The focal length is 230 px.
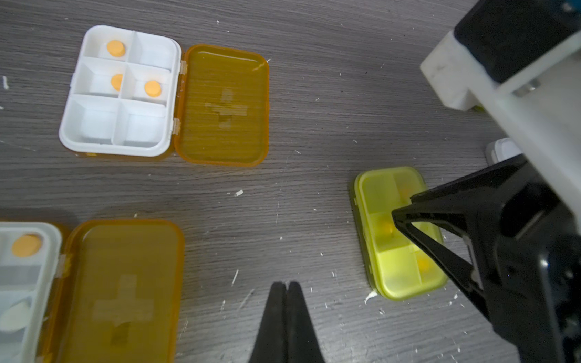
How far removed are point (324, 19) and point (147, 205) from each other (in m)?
0.25

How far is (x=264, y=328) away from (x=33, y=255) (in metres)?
0.15

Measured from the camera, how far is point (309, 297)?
182 millimetres

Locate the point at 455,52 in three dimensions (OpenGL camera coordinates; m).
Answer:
(0.071, 0.052, -0.100)

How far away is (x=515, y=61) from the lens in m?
0.09

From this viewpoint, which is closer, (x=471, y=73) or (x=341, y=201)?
(x=471, y=73)

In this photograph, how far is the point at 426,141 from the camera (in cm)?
25.6

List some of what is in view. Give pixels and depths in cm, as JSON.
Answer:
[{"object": "closed yellow-green pillbox", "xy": [383, 197], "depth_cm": 20.1}, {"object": "grey table", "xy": [337, 39], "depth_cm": 25.1}]

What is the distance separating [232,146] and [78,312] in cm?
13.6

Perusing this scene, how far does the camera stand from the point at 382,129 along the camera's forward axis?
24.1 cm

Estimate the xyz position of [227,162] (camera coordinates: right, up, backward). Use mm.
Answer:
(-49, 14, -177)

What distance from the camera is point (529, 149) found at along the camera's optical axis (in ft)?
0.30

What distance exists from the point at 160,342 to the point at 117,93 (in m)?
0.16

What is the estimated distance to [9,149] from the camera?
0.462 feet

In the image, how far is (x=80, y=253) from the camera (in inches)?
5.39

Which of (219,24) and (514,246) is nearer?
(514,246)

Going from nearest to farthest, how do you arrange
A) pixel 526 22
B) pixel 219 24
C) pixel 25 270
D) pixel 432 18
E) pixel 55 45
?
pixel 526 22 < pixel 25 270 < pixel 55 45 < pixel 219 24 < pixel 432 18

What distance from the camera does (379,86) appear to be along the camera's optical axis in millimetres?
253
